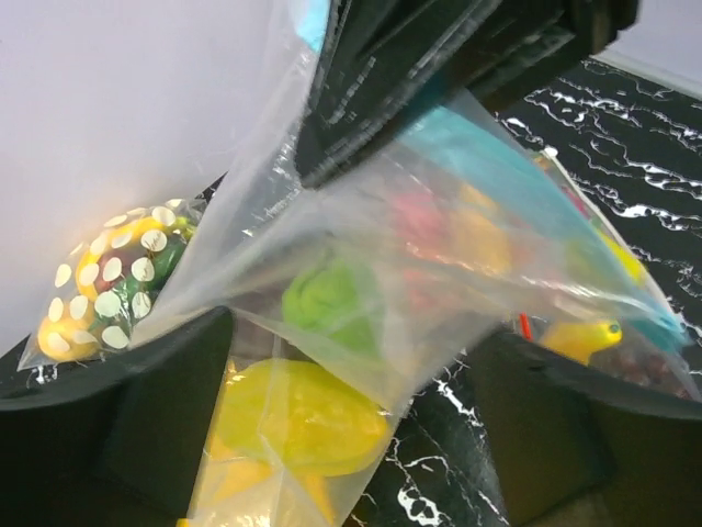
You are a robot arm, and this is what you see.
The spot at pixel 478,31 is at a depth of 0.093 metres.
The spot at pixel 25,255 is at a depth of 0.550 metres.
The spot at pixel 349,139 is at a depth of 0.117 metres.
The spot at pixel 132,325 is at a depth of 0.479 metres.
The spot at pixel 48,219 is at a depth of 0.540 metres.
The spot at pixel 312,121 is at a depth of 0.125 metres.
